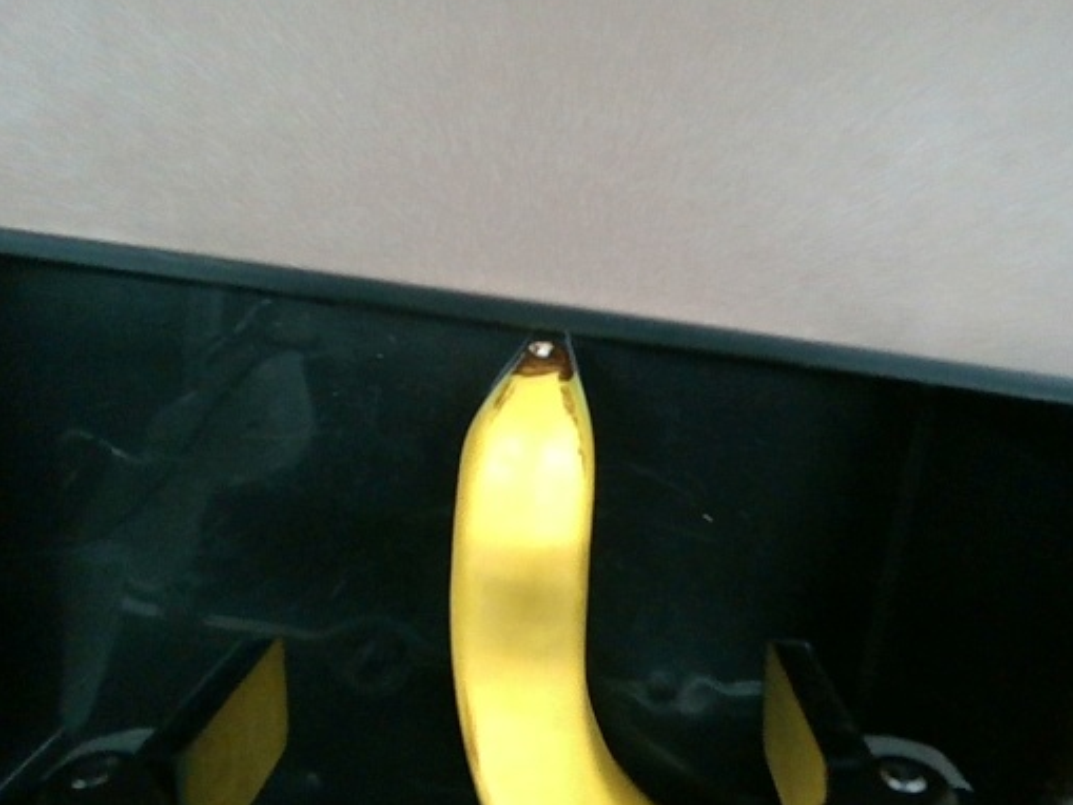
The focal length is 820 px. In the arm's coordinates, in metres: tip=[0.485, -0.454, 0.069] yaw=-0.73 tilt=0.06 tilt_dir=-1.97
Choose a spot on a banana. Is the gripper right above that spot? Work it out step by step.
Banana: pixel (530, 648)
Spot straight below the gripper: (531, 614)
Error right in the picture ≈ 0.000 m
Error up in the picture ≈ -0.008 m
Picture right, in the arm's axes = (cos(yaw), sin(yaw)) = (cos(-0.73), sin(-0.73)) = (0.745, -0.667)
Picture up, in the arm's axes = (-sin(yaw), cos(yaw)) = (0.667, 0.745)
Move = error right × picture right + error up × picture up = 0.000 × (0.745, -0.667) + (-0.008) × (0.667, 0.745) = (-0.005, -0.006) m
New position = tip + move = (0.485, -0.454) + (-0.005, -0.006) = (0.480, -0.460) m
Length of the move = √((-0.005)² + (-0.006)²) = 0.008 m
Lined up (within 0.02 m)? 0.008 < 0.02, so yes
